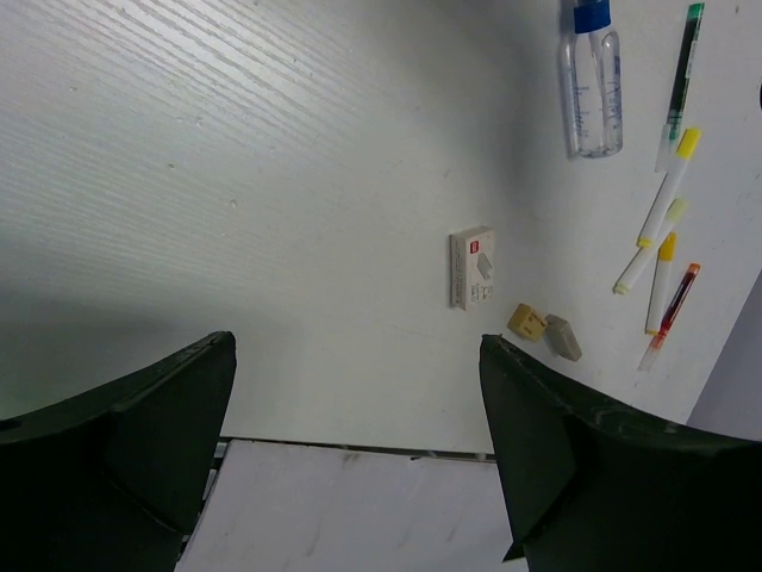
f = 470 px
Along the gripper's forward direction, how far do the fingertips have left to the white eraser located at <472, 247>? Answer in centimeters.
14.7 cm.
Quick one: is the white eraser located at <472, 247> leftward of the tool tip? Answer yes or no.
No.
